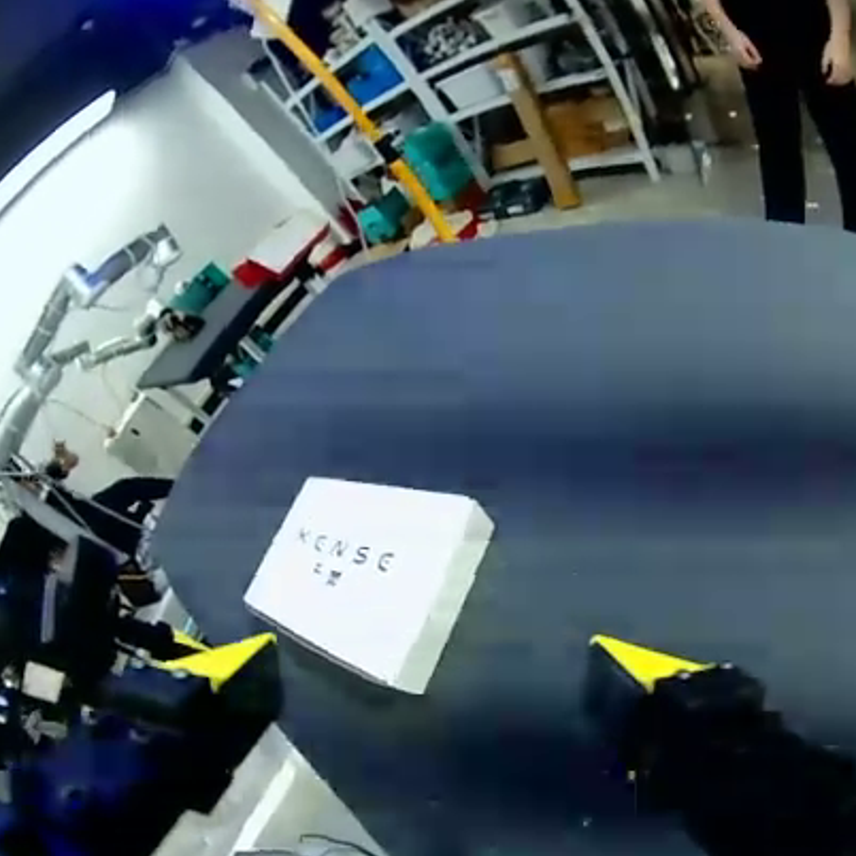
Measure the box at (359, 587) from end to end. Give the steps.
Actual size ≈ 14.9 cm
Endpoints: (328, 657), (404, 488)
Apparent size = √((404 − 328)² + (657 − 488)²) = 185 px
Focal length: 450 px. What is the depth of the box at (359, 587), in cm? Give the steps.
Distance from the camera = focal length × actual size ÷ apparent size = 450 × 14.9 ÷ 185 = 36.2 cm
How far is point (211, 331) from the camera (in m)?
1.421
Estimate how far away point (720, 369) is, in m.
0.305
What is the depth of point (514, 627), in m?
0.292
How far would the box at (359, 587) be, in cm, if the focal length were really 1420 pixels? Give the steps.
Distance from the camera = focal length × actual size ÷ apparent size = 1420 × 14.9 ÷ 185 = 114.4 cm
